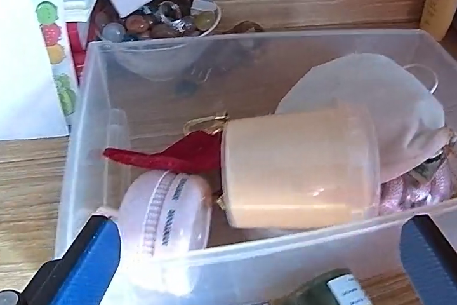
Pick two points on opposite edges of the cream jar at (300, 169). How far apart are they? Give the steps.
Physical size ~ 6.7 cm
Edge pixels: (222, 182), (379, 158)
Size in pixels = sqrt((379 - 222)**2 + (182 - 158)**2) = 159 px
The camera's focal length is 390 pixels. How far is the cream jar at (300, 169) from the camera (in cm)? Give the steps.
Distance = focal length * physical size / size in pixels = 390 * 6.7 / 159 = 16.4 cm
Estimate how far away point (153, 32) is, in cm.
29.0
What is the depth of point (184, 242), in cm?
15.9
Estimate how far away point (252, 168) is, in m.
0.164
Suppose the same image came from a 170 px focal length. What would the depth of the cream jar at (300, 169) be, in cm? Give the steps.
Distance = focal length * physical size / size in pixels = 170 * 6.7 / 159 = 7.2 cm
